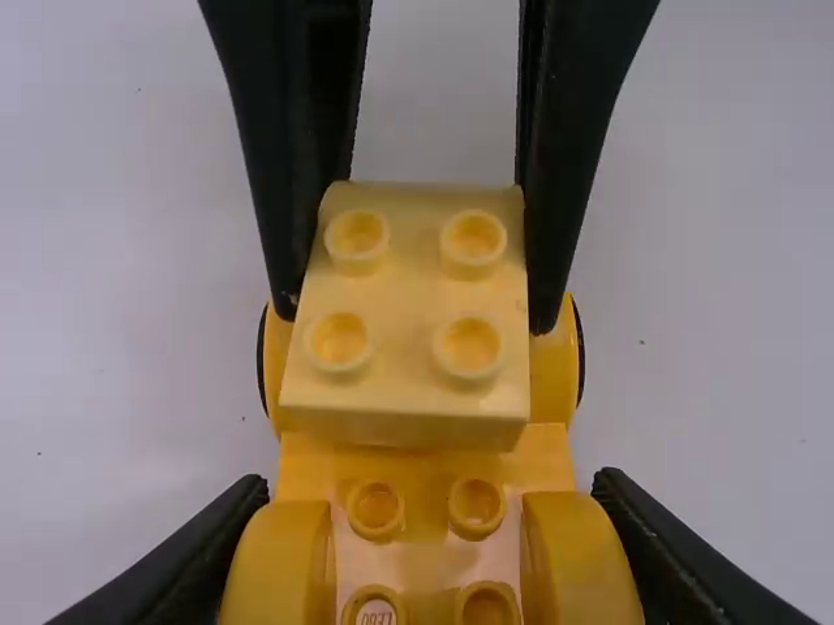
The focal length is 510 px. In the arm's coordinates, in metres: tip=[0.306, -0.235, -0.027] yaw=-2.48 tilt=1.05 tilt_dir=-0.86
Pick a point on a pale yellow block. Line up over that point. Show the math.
Pale yellow block: at (395, 400)
Going straight down, the gripper lands at: (430, 501)
Error right in the image ≈ -0.001 m
Error up in the image ≈ 0.005 m
Image right, in the arm's axes = (cos(yaw), sin(yaw)) = (cos(-2.48), sin(-2.48)) = (-0.789, -0.614)
Image up, in the arm's axes = (-sin(yaw), cos(yaw)) = (0.614, -0.789)
Move = error right * image right + error up * image up = -0.001 * (-0.789, -0.614) + 0.005 * (0.614, -0.789) = (0.004, -0.003) m
Target = tip + move = (0.306, -0.235) + (0.004, -0.003) = (0.310, -0.238) m
Distance to move = sqrt(0.004^2 + (-0.003)^2) = 0.005 m
Lined up before moving (within 0.02 m)? 0.005 < 0.02, so yes
